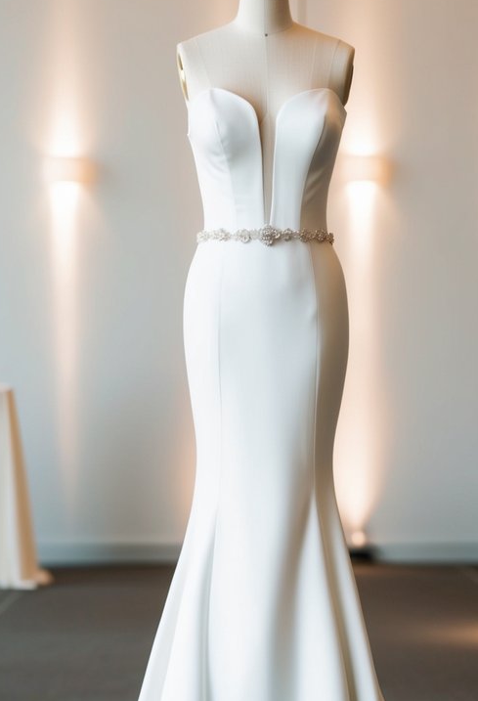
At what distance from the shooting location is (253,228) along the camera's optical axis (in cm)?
309

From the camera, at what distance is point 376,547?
8.03 metres

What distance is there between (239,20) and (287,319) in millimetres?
721

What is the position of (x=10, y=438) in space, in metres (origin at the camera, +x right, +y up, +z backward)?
(-1.16, -0.45, -6.96)

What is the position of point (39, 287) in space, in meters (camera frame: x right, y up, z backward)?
(-1.17, 0.37, -8.05)

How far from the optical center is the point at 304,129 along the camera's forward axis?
306cm

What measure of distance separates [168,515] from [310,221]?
16.8ft

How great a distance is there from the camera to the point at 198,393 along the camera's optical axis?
316cm

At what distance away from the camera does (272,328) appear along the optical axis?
305 cm

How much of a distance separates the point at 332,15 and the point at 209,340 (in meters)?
5.34

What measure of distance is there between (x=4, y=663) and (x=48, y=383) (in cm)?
303

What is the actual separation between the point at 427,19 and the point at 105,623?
13.4 feet

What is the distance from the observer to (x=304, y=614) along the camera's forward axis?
2.98 meters

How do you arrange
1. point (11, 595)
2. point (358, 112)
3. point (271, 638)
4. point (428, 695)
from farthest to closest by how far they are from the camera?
point (358, 112) → point (11, 595) → point (428, 695) → point (271, 638)

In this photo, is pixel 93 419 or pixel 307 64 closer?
pixel 307 64

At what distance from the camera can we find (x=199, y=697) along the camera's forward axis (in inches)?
116

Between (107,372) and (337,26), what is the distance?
245 cm

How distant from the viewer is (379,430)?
8.05 meters

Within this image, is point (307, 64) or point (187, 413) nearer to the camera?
point (307, 64)

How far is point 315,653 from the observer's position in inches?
116

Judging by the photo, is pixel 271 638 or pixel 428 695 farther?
pixel 428 695

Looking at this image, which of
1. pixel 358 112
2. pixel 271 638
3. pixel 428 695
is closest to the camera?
pixel 271 638

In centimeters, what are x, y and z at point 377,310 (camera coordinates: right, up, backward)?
(82, 24, -805)
